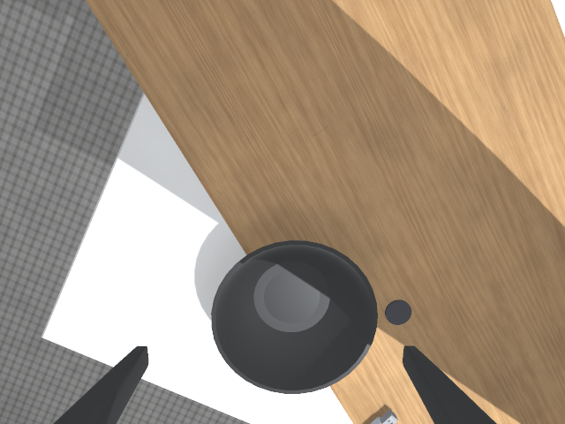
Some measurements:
**What's the z-distance of the bowl @ (294,317) from the camera? Use millimeters. No need to be exact.**
Roughly 269 mm.

**Could you estimate how far the coin @ (398,312) is from the camera? Use millimeters. No need to be exact.**
Looks like 273 mm.

**which is deeper pixel (187,152) or pixel (564,382)**
Looks like pixel (564,382).

